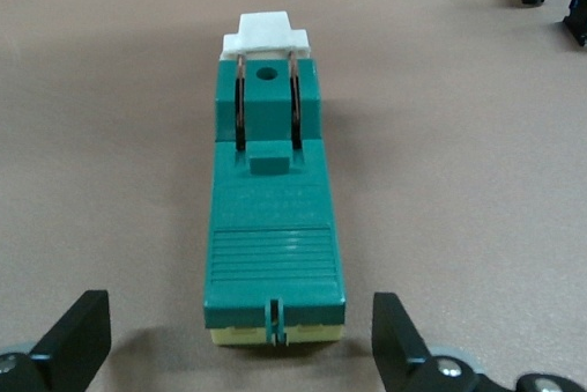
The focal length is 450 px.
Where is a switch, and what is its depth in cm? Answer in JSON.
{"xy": [272, 213], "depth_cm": 15.4}
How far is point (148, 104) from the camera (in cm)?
24.4
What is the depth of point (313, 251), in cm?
14.4
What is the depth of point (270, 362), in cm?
14.8
